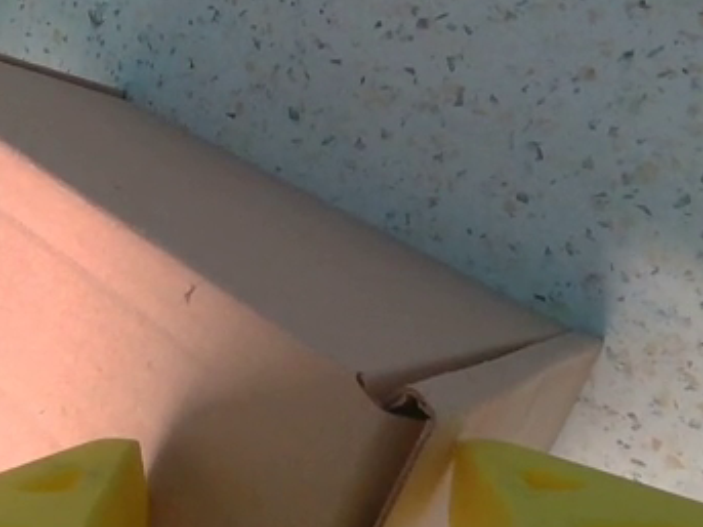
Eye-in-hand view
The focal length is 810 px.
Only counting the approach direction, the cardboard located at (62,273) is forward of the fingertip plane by 0.023 metres.
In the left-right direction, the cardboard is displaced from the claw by 0.032 metres left.
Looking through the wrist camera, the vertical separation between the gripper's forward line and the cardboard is 0.013 metres up.
